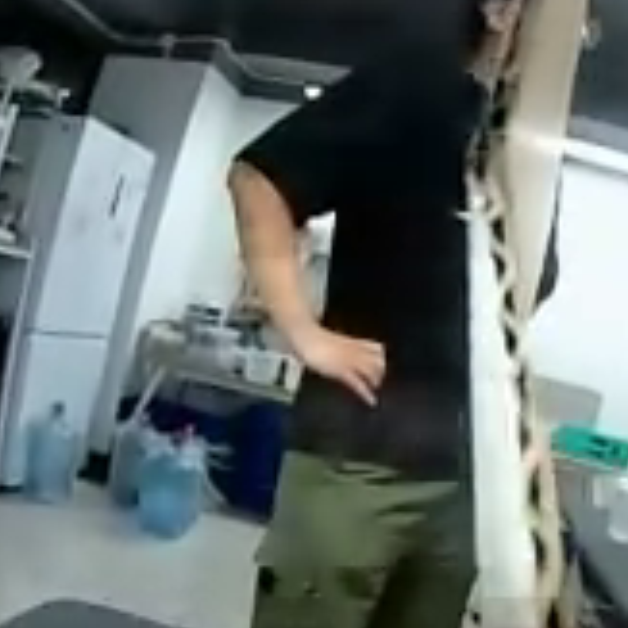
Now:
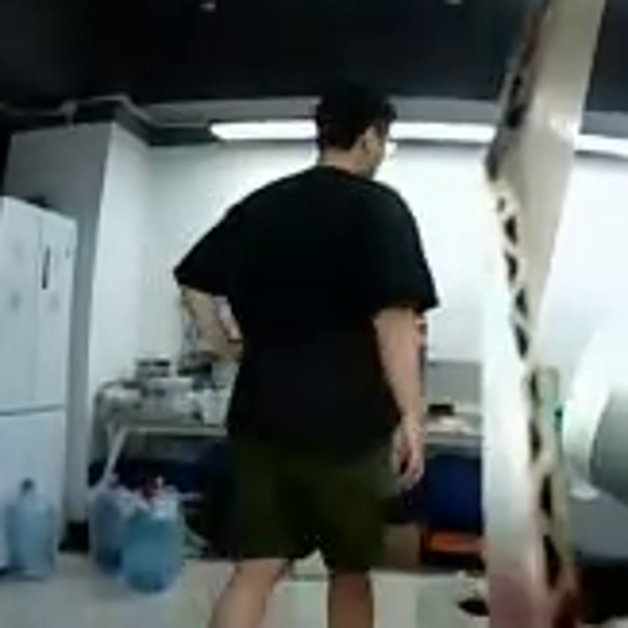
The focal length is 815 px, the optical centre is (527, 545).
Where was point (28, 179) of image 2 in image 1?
[115, 104]
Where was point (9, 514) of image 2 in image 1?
[34, 433]
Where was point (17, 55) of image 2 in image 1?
out of view
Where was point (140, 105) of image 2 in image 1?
[239, 53]
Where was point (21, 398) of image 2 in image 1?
[67, 321]
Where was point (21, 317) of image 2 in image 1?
[83, 241]
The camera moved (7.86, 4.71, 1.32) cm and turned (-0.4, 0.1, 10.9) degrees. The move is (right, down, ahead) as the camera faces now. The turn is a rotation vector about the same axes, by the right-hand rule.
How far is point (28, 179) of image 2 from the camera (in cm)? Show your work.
Same point in image 1: (115, 104)
Lens distortion: too large to triangulate
Depth ~ 400.4 cm
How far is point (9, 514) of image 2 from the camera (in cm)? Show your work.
Same point in image 1: (34, 433)
Lens distortion: too large to triangulate
Depth ~ 348.1 cm
